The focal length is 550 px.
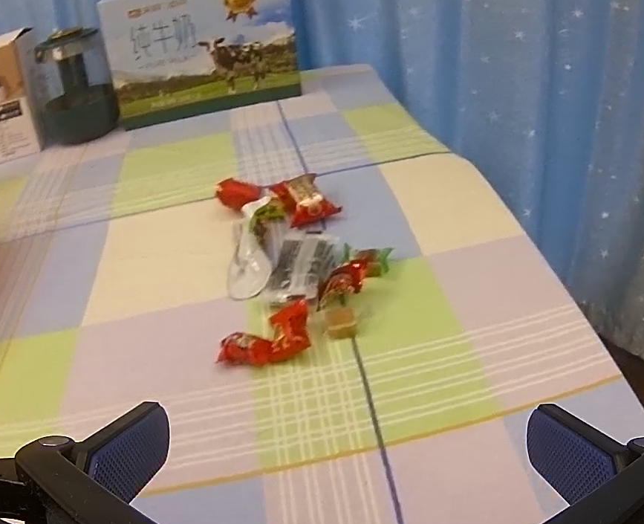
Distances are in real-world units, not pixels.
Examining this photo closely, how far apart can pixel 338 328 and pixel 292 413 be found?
0.074 metres

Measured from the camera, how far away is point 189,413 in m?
0.355

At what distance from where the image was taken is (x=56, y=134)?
2.497 feet

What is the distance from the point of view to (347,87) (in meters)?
0.827

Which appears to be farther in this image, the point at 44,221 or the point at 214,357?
the point at 44,221

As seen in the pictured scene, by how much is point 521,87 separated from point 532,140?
10.7 cm

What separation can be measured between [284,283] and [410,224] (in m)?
0.145

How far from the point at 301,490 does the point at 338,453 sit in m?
0.033

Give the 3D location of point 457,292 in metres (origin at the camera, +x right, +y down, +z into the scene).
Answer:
(0.105, 0.023, 0.422)

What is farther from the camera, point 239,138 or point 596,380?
point 239,138

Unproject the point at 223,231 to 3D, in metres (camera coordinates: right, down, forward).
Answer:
(-0.094, -0.029, 0.529)

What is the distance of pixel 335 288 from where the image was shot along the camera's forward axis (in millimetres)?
414

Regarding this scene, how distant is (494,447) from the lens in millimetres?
306

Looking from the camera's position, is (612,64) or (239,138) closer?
(239,138)

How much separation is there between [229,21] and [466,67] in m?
0.451

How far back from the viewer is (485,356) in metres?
0.366

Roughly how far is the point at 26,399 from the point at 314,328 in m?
0.230

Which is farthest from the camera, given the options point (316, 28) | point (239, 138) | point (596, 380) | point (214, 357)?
point (316, 28)

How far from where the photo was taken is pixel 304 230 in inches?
20.40

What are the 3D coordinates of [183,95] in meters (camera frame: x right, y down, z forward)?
(-0.205, -0.244, 0.777)

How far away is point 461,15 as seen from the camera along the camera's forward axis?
0.895m

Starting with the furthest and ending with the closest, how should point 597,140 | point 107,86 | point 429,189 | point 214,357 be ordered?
point 597,140 > point 107,86 > point 429,189 > point 214,357

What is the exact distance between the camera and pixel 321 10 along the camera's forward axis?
2.958 feet
